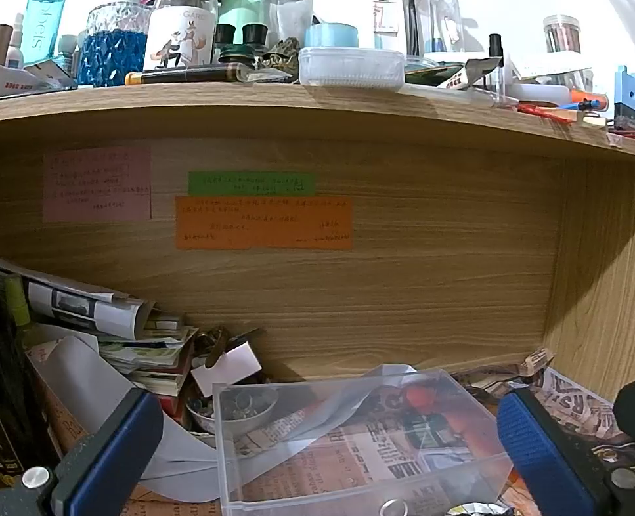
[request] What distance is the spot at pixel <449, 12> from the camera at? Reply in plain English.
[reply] I'd say 0.405 m.
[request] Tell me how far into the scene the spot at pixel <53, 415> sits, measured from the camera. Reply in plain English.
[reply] About 0.277 m.
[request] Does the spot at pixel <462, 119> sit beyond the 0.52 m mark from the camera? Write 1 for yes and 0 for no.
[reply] 0
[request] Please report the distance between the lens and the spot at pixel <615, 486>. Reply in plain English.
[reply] 0.055 m or so.
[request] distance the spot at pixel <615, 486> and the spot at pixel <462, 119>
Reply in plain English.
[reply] Just about 0.245 m.
